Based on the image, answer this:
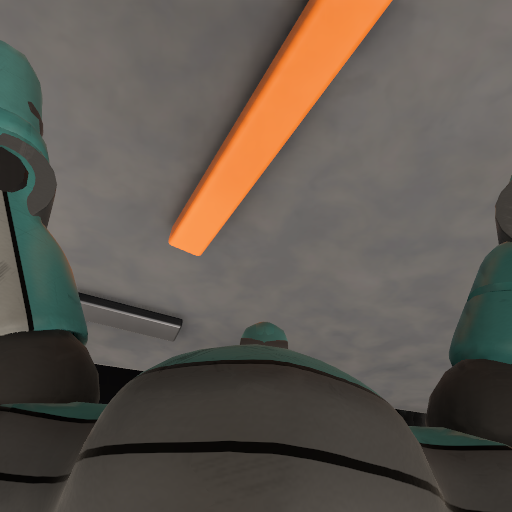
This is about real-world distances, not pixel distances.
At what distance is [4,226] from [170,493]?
0.055 metres

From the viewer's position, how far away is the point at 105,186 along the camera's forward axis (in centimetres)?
30.0

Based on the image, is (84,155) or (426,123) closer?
(426,123)

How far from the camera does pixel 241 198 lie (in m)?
0.272

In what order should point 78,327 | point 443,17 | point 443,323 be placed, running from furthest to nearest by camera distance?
point 443,323
point 443,17
point 78,327

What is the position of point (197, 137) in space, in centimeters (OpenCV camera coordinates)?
(-4.0, -8.0, 26.2)

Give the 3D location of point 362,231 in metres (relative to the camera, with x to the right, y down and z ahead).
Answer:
(0.087, -0.020, 0.318)

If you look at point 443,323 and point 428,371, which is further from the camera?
point 428,371

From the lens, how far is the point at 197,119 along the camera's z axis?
0.252 metres

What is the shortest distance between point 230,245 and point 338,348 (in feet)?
0.703

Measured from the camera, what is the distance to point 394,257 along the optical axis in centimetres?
33.9

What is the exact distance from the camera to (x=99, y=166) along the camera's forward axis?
28.6 cm

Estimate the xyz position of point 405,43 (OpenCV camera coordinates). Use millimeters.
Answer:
(81, -115, 209)

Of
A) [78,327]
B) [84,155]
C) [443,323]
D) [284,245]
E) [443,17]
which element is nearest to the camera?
[78,327]

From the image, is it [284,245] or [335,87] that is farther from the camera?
[284,245]

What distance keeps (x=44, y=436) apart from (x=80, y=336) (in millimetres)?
23

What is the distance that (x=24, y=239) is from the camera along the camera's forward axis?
0.065 metres

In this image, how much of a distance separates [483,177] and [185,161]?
0.210 metres

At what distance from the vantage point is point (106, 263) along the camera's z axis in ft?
1.224

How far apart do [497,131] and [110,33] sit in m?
0.239

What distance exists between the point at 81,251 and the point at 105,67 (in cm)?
18.6

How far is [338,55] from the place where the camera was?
0.195 meters

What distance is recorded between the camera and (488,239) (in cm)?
31.5
